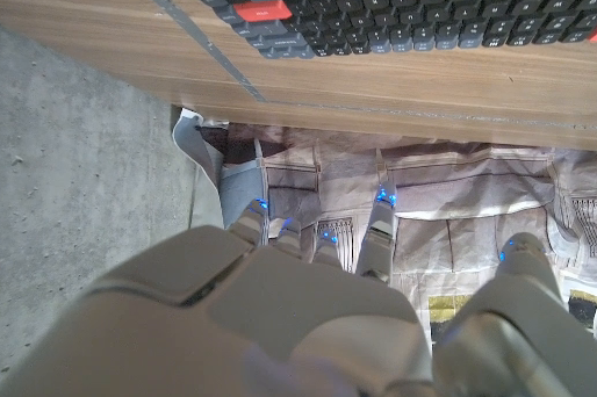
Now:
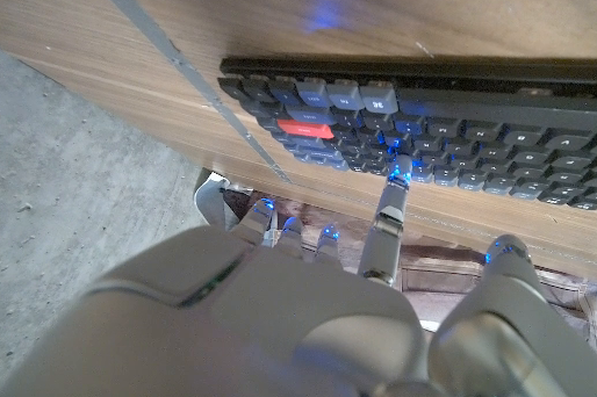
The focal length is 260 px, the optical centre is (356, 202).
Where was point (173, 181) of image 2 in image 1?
[146, 122]
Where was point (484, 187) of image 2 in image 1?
[436, 42]
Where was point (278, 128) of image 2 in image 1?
[237, 17]
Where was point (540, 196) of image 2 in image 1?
[483, 40]
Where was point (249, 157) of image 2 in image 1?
[215, 76]
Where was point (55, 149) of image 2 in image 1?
[18, 97]
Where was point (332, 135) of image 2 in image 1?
[290, 12]
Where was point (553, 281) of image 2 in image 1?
[525, 156]
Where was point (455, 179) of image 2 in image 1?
[410, 40]
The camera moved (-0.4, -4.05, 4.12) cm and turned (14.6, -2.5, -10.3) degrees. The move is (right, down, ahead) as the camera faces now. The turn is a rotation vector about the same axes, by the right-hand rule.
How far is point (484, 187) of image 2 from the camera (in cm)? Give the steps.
Match in image 1: (436, 42)
Lens distortion: small, but non-square pixels can throw off triangulation
Estimated depth ≈ 19.6 cm
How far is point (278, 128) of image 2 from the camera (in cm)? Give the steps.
Match in image 1: (237, 17)
Lens distortion: small, but non-square pixels can throw off triangulation
Estimated depth ≈ 19.5 cm
